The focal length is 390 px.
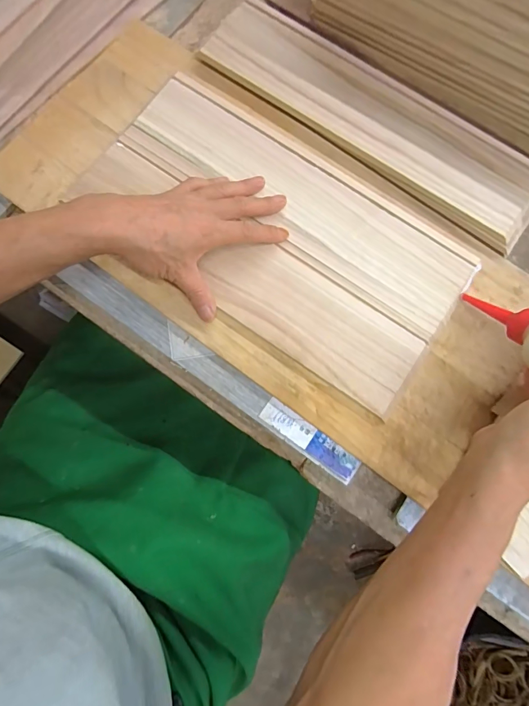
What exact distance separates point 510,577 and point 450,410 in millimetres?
153

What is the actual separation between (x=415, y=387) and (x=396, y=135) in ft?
0.873

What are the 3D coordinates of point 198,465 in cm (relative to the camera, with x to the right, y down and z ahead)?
(-7.3, 12.6, 43.5)

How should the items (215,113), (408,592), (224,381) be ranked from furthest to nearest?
(215,113) → (224,381) → (408,592)

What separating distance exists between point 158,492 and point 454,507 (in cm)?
26.1

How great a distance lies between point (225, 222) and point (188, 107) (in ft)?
0.542

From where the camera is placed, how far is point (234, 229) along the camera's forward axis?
35.3 centimetres

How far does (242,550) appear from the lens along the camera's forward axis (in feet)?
1.210

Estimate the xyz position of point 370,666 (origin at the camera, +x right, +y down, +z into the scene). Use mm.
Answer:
(62, 183, 227)

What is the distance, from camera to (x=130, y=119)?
416mm

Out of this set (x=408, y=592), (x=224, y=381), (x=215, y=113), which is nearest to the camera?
(x=408, y=592)

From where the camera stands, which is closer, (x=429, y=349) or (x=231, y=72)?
(x=429, y=349)

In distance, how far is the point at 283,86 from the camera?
417 mm

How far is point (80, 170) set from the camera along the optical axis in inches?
15.70

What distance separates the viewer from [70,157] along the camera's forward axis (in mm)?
405

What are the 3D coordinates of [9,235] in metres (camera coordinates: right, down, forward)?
(-0.187, -0.086, 0.286)

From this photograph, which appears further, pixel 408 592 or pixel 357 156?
pixel 357 156

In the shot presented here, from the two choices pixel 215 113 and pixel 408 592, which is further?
pixel 215 113

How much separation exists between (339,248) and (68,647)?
0.367 metres

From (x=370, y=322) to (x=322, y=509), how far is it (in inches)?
29.91

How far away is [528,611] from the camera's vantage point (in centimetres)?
34.2

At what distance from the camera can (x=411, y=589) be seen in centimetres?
23.9

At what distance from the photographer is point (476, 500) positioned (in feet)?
0.803
